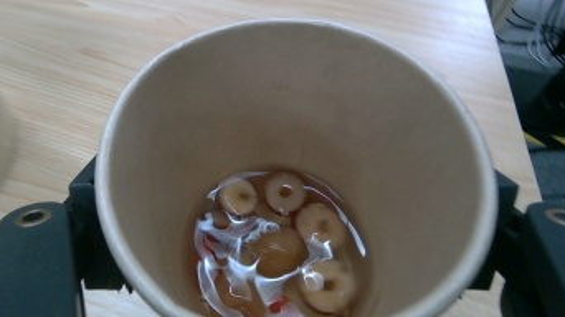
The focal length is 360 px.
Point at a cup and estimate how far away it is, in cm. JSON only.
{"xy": [286, 93], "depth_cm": 11.5}
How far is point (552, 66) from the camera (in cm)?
124.7
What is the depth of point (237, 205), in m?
0.128
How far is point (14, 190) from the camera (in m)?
0.168
